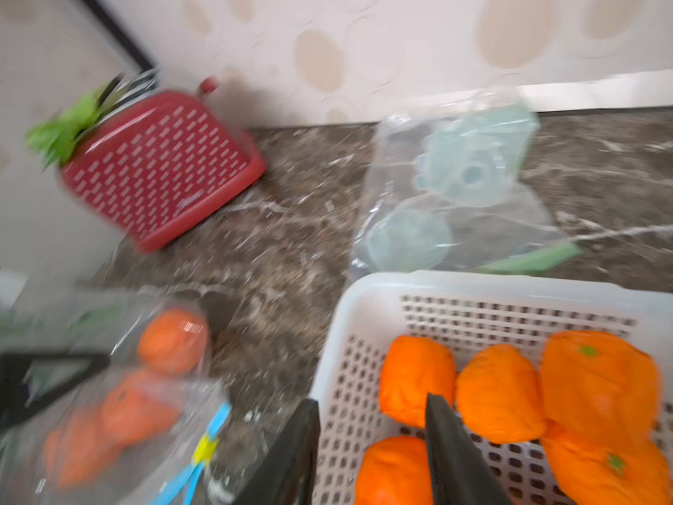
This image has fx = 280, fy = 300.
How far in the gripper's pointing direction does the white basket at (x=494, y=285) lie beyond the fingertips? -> 120 millimeters
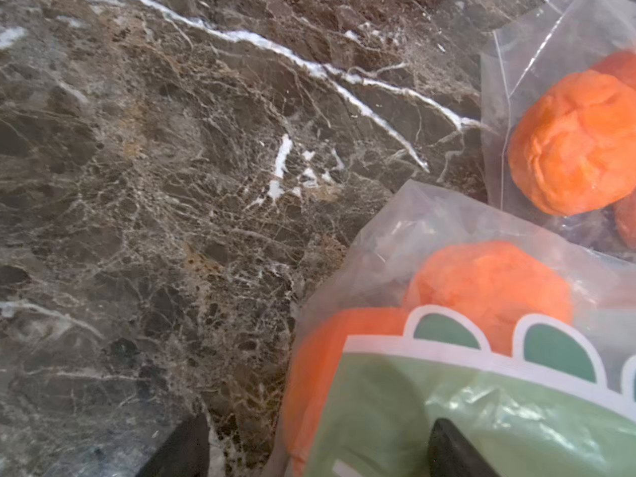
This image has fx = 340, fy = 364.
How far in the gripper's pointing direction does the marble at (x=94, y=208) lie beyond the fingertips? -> 88 millimeters
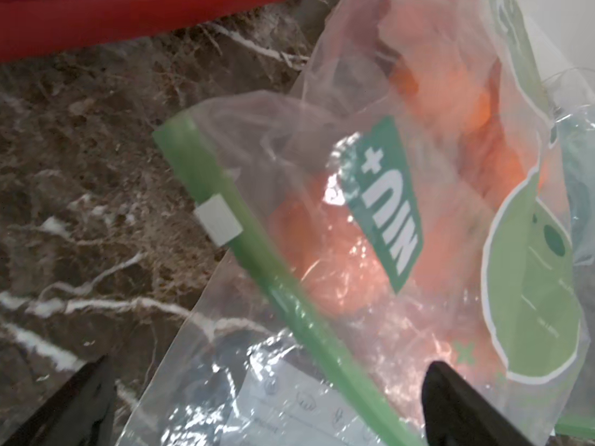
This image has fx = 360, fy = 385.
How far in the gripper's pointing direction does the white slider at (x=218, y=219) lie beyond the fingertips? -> 31 millimeters
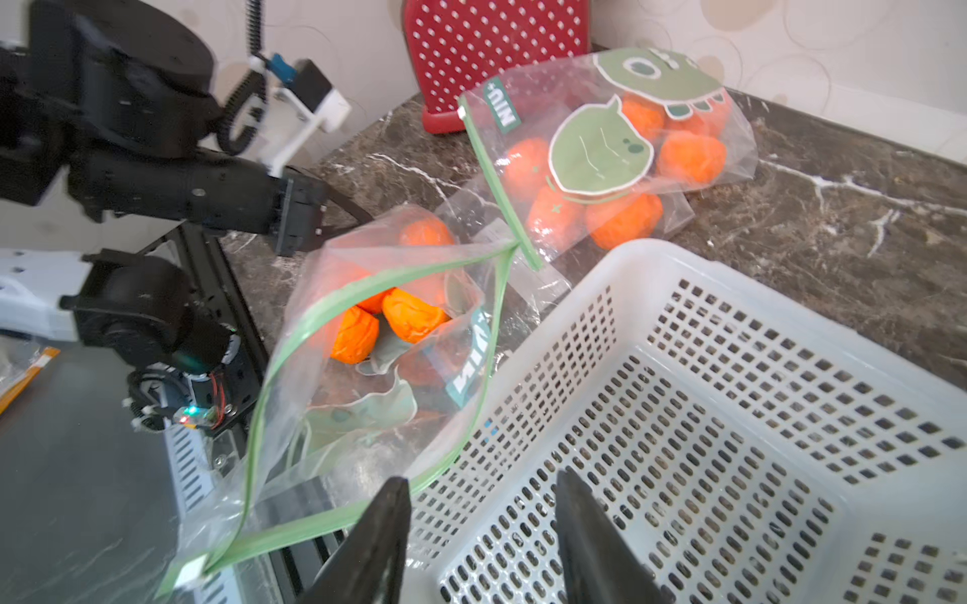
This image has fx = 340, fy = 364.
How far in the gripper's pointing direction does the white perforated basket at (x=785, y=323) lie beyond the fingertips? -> 132 millimeters
